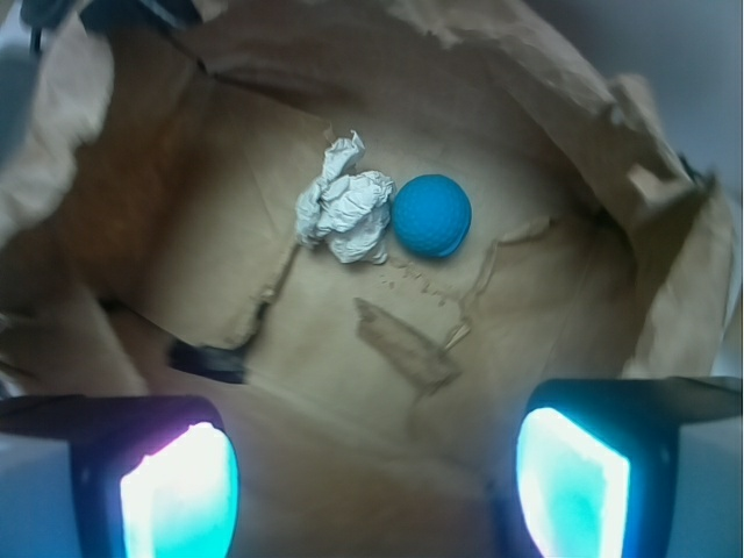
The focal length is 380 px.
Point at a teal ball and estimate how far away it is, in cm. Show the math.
Position in the image: (431, 215)
Edge pixels: (431, 174), (431, 258)
Size in the image = 258 - 174 = 84 px
Real size: about 4.1 cm
Distance = focal length * real size / size in the image = 380 * 4.1 / 84 = 18.5 cm
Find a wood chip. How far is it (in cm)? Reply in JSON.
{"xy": [406, 344], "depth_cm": 20.2}
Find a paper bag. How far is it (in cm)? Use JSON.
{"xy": [140, 222], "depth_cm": 23.0}
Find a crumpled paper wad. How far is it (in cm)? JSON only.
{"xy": [344, 215], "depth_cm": 17.6}
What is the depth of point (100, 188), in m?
0.201
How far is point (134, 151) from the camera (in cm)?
20.9
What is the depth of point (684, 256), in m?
0.097
